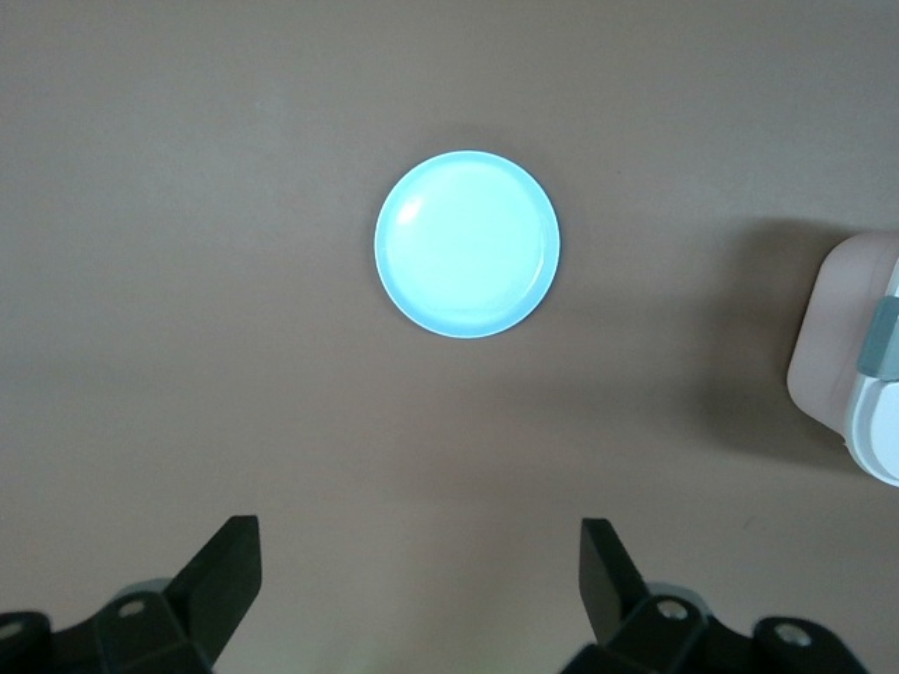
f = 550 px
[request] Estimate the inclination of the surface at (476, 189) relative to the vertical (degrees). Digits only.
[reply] 86
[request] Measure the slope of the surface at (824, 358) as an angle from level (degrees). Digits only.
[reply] 81
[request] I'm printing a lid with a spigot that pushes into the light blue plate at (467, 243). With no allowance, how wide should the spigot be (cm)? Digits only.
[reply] 17.4
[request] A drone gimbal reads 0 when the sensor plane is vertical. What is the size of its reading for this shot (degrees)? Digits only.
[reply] 80
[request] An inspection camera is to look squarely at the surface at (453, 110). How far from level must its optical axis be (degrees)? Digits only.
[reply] 90
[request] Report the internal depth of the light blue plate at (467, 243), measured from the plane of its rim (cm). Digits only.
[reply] 1.2
